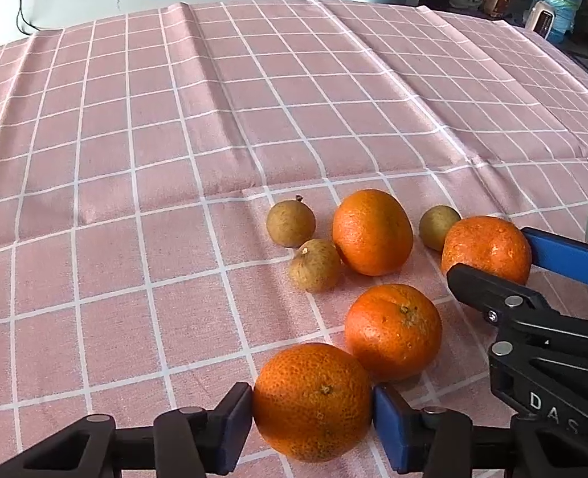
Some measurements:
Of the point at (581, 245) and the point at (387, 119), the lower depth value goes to the point at (581, 245).
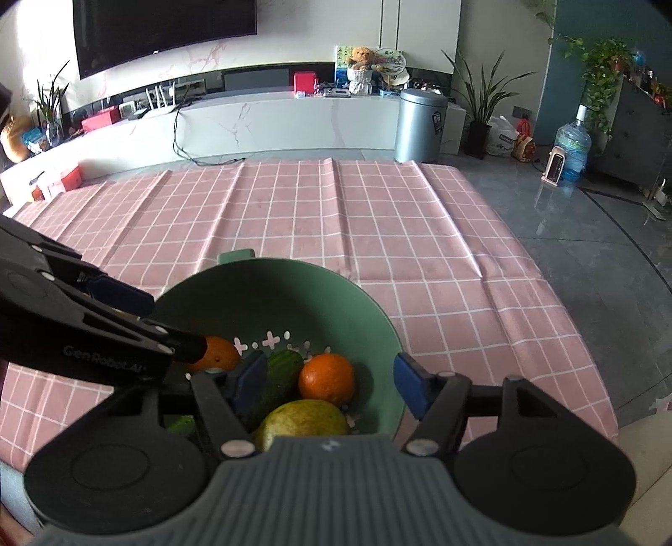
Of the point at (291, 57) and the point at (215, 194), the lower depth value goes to the point at (215, 194).
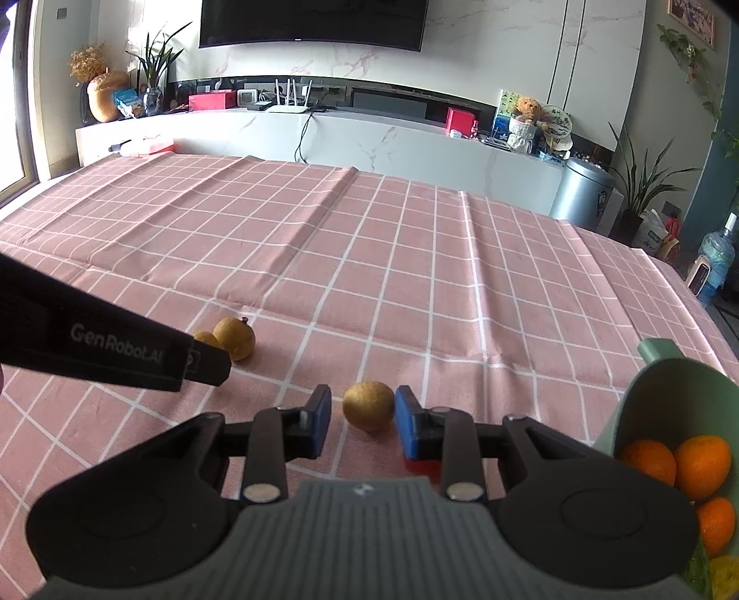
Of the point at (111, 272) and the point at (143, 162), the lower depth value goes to the point at (111, 272).
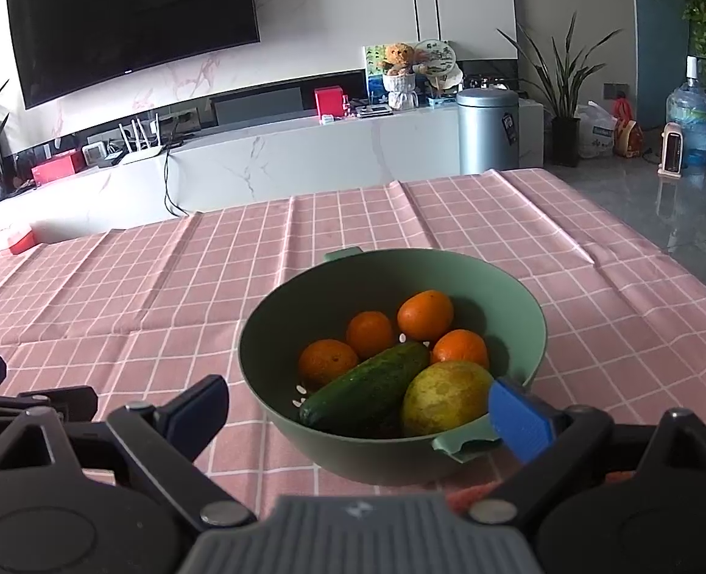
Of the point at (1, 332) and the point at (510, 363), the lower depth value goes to the point at (510, 363).
